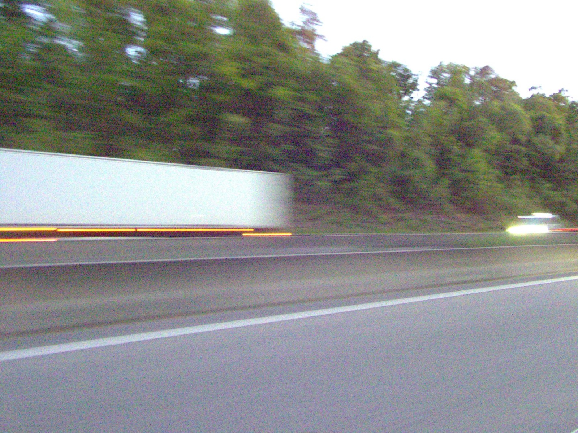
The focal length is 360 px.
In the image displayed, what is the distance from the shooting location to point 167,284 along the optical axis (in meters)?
5.40

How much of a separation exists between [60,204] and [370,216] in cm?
3149

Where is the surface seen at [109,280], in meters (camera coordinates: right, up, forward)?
(-2.48, -0.85, 5.08)

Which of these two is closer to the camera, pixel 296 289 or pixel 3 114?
pixel 296 289

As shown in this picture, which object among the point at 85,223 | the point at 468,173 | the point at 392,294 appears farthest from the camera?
the point at 468,173

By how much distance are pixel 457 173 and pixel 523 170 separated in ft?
78.1

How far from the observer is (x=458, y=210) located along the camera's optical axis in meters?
49.5

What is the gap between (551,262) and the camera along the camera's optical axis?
411 inches

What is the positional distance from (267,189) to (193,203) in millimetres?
3873

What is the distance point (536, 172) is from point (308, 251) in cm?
8311

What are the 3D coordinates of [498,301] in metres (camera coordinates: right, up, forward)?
(4.04, -1.57, 6.62)

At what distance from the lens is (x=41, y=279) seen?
4.74m

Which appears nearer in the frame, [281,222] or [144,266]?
[144,266]

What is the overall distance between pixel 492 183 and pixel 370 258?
5276 cm

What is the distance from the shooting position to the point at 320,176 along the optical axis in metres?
40.5

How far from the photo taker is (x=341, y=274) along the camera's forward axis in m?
6.86

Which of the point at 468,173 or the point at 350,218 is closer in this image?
the point at 350,218

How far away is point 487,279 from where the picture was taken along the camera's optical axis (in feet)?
28.6

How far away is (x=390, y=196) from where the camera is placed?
44639mm

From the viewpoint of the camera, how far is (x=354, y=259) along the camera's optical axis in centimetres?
699

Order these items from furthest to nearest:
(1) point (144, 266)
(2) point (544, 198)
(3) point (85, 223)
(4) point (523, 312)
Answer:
(2) point (544, 198) > (3) point (85, 223) > (4) point (523, 312) > (1) point (144, 266)

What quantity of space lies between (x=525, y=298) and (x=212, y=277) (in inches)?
242

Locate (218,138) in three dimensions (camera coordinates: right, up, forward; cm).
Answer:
(-798, 850, 4094)
